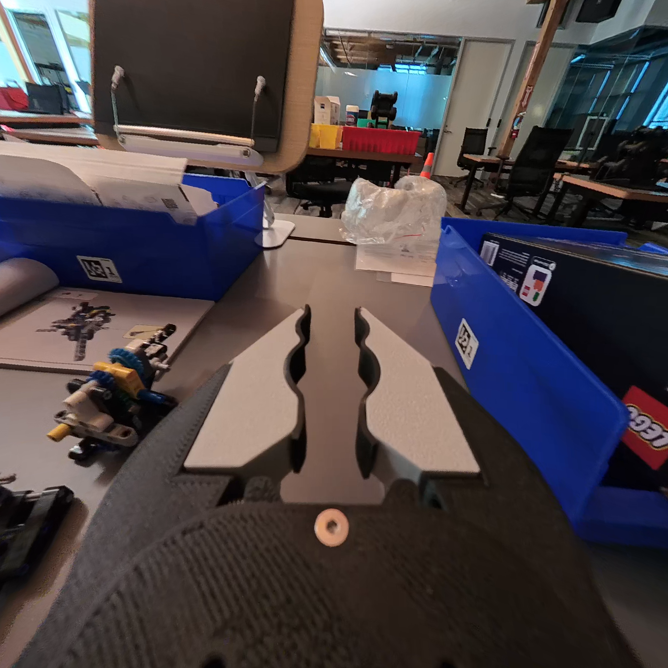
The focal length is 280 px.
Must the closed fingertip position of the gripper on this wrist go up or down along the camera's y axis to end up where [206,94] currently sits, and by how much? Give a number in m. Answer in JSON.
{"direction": "up", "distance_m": 0.316}

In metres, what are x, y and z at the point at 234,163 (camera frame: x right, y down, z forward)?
(-0.143, -0.244, 0.401)

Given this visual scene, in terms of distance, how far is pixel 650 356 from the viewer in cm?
14.3

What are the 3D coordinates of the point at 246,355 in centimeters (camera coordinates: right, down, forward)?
(-3.0, 0.8, 9.7)

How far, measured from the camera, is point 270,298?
13.98 inches

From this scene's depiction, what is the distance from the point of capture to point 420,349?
29.1cm

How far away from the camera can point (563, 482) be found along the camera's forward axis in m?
0.133

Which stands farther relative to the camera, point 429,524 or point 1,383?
point 1,383

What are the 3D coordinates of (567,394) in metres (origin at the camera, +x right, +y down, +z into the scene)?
(0.109, 0.028, 0.130)

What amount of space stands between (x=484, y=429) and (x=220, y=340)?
10.27 inches

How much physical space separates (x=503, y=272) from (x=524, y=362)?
0.153 meters

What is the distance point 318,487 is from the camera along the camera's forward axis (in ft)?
0.571

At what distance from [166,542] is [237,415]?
0.031 metres

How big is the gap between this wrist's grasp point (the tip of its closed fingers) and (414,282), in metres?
0.300

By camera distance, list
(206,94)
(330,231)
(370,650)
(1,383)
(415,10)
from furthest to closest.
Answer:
(415,10), (330,231), (206,94), (1,383), (370,650)

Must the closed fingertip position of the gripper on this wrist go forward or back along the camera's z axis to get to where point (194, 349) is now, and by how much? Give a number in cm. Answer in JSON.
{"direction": "forward", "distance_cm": 11.7}

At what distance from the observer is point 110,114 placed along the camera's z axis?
41.3 centimetres

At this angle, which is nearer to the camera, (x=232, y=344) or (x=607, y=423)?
(x=607, y=423)

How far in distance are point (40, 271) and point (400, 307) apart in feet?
1.366

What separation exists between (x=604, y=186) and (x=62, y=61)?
7.753 m

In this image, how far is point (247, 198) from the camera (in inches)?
14.55

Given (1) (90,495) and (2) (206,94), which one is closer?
(1) (90,495)

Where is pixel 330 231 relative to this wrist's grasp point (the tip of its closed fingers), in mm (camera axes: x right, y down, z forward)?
(-8, -201, 437)

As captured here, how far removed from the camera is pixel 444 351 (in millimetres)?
292

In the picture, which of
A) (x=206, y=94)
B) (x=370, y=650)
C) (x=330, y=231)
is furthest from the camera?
(x=330, y=231)

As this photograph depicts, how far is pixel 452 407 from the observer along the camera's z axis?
0.079 metres

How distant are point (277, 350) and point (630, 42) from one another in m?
8.038
